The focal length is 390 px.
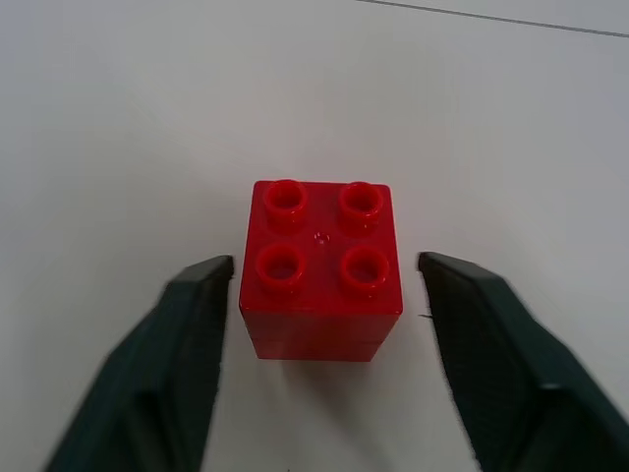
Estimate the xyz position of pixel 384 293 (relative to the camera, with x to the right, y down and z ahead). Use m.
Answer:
(0.016, 0.012, 0.079)

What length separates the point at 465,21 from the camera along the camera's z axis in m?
0.190

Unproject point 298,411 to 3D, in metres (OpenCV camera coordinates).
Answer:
(-0.002, 0.046, 0.100)

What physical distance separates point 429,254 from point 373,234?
2.0 centimetres

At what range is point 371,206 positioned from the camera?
0.293 feet

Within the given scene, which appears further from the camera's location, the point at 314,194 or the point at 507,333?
the point at 314,194

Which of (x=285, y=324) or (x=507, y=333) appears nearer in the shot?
(x=507, y=333)

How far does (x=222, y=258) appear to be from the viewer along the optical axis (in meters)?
0.096

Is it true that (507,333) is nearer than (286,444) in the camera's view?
Yes

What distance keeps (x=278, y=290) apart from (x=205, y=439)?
31 mm

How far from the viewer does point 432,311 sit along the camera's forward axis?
9.5 cm

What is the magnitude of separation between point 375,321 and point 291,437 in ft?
0.134

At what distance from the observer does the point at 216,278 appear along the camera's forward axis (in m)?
0.084

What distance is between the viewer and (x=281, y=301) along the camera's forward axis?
0.258ft

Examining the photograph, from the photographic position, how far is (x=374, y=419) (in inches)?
3.87

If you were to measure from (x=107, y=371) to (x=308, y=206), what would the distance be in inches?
2.00

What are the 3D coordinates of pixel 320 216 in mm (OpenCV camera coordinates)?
(3, -4, 89)

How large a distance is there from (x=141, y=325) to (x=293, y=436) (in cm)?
5.3

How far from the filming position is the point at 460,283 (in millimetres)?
79

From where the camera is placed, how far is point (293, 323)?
0.083m

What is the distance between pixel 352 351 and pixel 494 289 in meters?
0.041
